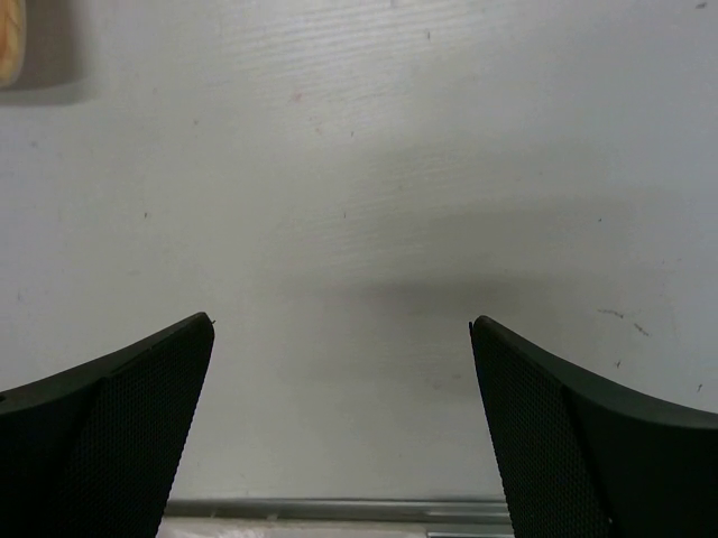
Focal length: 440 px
The nearer to the camera, of point 55,238 and point 485,31, is point 485,31.
Point 181,481 is at a depth of 37cm.
Seen from the camera, point 625,82 lies at a depth of 22cm.
The distance from point 625,82 to point 364,321 is 20cm.
The range offset of point 480,495 beyond point 408,182 is 7cm.
A string stretched from point 55,238 to point 480,495 would measure 36cm.
Looking through the camera, point 364,321 is about 29cm away.
